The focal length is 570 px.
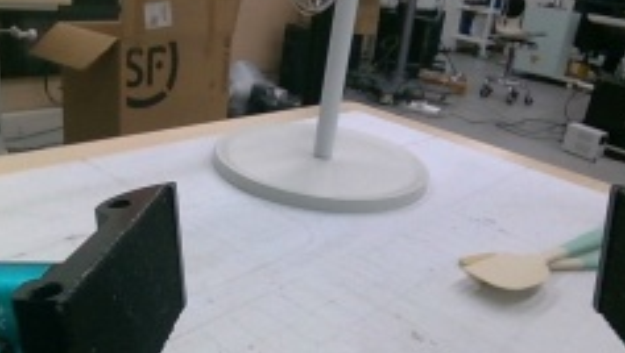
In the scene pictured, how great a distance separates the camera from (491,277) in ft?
1.25

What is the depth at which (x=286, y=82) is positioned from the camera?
137.17 inches

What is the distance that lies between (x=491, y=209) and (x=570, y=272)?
0.11m

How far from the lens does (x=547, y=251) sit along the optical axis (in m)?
0.44

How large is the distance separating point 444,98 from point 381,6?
0.73 metres

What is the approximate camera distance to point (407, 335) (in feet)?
1.06

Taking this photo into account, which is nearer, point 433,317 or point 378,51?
point 433,317

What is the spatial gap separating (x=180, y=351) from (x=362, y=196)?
23.0 centimetres

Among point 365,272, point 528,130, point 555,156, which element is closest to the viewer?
point 365,272

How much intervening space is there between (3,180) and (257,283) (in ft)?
0.79

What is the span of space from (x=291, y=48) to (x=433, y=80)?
105.5cm

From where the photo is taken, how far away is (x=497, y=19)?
4.88 metres

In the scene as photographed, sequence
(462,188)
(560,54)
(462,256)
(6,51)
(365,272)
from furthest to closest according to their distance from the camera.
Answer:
(560,54) → (6,51) → (462,188) → (462,256) → (365,272)

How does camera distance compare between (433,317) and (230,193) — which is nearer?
(433,317)

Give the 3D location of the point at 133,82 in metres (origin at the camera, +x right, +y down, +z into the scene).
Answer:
(-0.556, -0.292, 1.813)

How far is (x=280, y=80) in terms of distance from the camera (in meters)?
3.55

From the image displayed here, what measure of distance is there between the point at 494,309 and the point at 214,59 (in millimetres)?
1855

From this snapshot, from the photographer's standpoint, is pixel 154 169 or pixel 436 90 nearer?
pixel 154 169

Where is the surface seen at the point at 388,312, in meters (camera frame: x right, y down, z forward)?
(0.047, 0.082, 0.345)

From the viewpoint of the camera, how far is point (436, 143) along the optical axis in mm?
698

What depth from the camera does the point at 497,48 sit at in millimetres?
5002

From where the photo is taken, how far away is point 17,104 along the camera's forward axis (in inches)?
103.41

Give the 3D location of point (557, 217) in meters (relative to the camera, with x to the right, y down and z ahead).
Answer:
(0.227, 0.038, 0.519)
